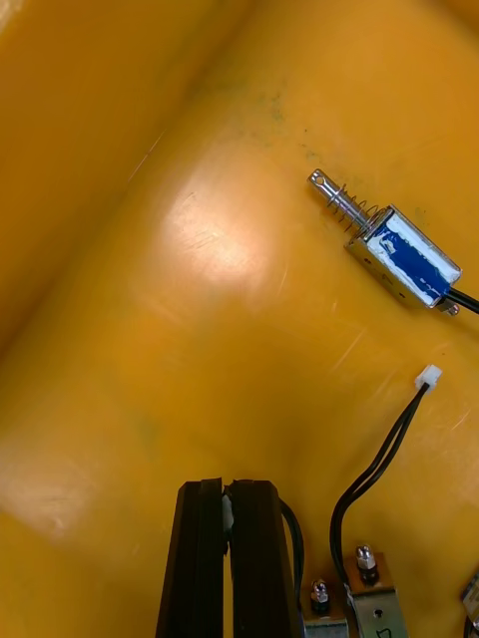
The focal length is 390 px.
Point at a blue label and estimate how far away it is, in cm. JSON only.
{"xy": [404, 257], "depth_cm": 11.3}
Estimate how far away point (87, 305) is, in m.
0.128
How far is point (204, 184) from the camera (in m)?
0.127
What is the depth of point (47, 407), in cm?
12.9
